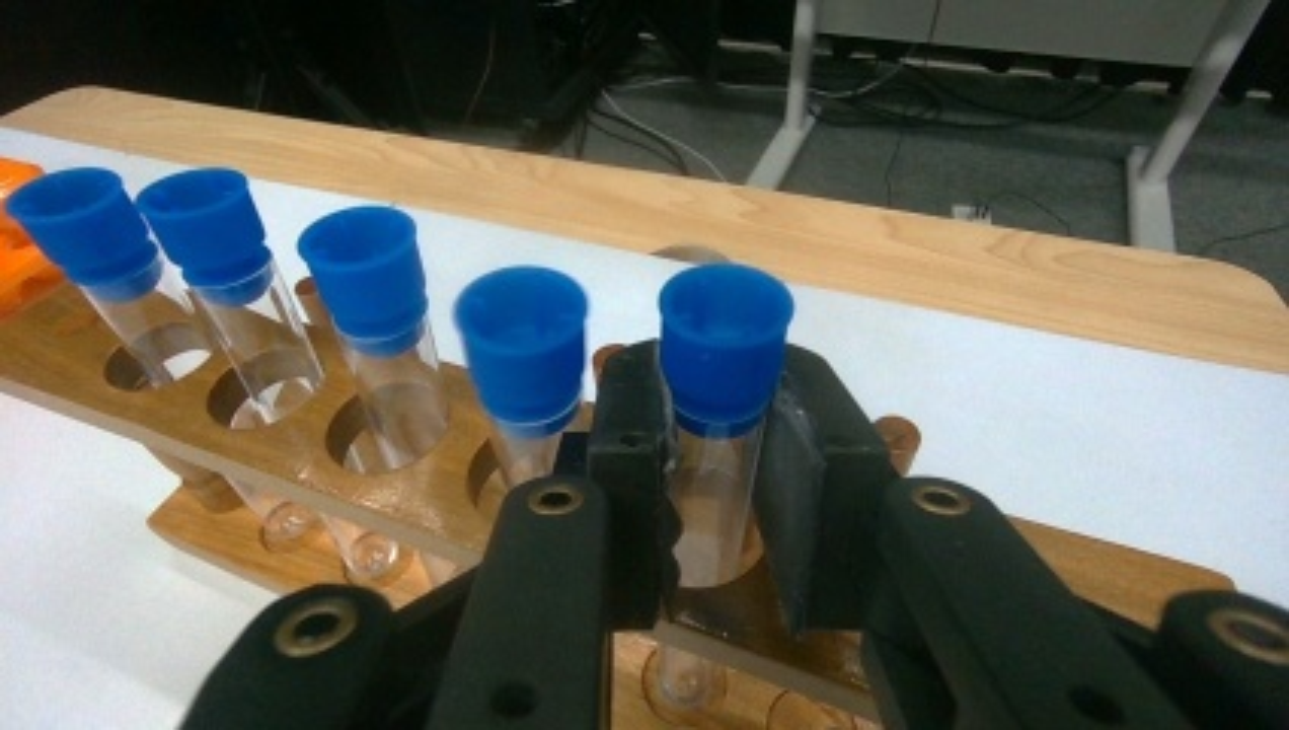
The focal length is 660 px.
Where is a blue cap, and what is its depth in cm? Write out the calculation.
Position in the image: (722, 299)
Opposite edges: (726, 266), (726, 433)
Apparent size = 433 − 266 = 167 px
Actual size ≈ 1.9 cm
Distance from the camera = focal length × actual size / apparent size = 660 × 1.9 / 167 = 7.5 cm
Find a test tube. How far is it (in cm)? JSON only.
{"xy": [360, 253], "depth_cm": 9.7}
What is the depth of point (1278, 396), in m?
0.223
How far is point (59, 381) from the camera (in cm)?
13.6
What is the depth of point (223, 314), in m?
0.116
